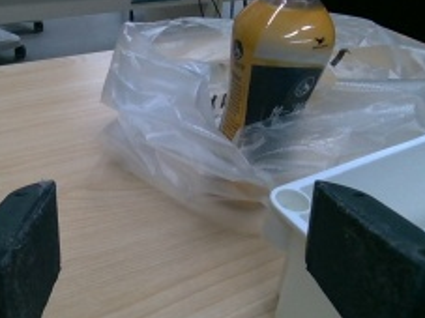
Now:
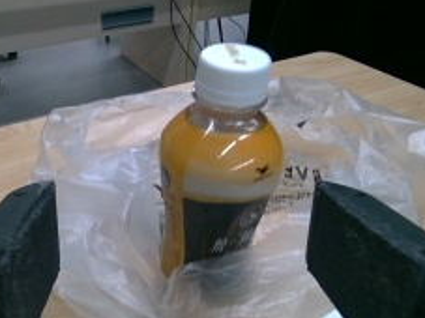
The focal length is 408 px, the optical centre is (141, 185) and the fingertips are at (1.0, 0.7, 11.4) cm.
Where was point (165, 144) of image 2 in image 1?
[242, 24]
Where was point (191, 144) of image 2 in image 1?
[265, 19]
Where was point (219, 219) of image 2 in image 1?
[280, 85]
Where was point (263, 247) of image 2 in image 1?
[313, 110]
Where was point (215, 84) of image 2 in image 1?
out of view
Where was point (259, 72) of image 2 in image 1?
out of view
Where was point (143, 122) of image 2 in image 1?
[196, 47]
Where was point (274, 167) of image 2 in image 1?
[328, 41]
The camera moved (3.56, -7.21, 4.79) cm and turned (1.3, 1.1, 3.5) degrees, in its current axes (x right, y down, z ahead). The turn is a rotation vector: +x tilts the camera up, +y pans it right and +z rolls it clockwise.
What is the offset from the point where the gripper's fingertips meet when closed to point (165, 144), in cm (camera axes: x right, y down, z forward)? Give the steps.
In image 1: (242, 24)
Lens distortion: small
Corrected for the turn = (242, 24) rotated by (-1.3, -1.1, -3.5) degrees = (223, 30)
Shift in y = 30 − 144 = -114 px
Pixels from centre = 30 − 185 = -155 px
Depth = (focal length × move down − pixels from centre × move ahead) / shift = (408 × (-7.21) − (-155) × 4.79) / (-114) = (-2941.68 − (-742.45)) / (-114) = -2199.23 / (-114) = 19.3 cm
Right of the camera = (x − centre x) × depth / focal length = (165 − 141) × 19.3 / 408 = 1.1 cm
Down from the camera = (y − centre y) × depth / focal length = (144 − 185) × 19.3 / 408 = -1.9 cm
From the fingertips = (right, down, depth) − fingertips = (1.1, -1.9, 19.3) − (1.0, 0.7, 11.4) = (0.1, -2.6, 7.9) cm
Would the fingertips close on that exact spot? no
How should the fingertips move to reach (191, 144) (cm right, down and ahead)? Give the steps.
In image 1: (265, 19)
Lens distortion: small
Corrected for the turn = (265, 19) rotated by (-1.3, -1.1, -3.5) degrees = (246, 24)
Shift in y = 24 − 144 = -120 px
Pixels from centre = 24 − 185 = -161 px
Depth = (focal length × move down − pixels from centre × move ahead) / shift = (408 × (-7.21) − (-161) × 4.79) / (-120) = (-2941.68 − (-771.19)) / (-120) = -2170.49 / (-120) = 18.1 cm
Right of the camera = (x − centre x) × depth / focal length = (191 − 141) × 18.1 / 408 = 2.2 cm
Down from the camera = (y − centre y) × depth / focal length = (144 − 185) × 18.1 / 408 = -1.8 cm
From the fingertips = (right, down, depth) − fingertips = (2.2, -1.8, 18.1) − (1.0, 0.7, 11.4) = (1.2, -2.5, 6.7) cm
Would the fingertips close on that exact spot? no
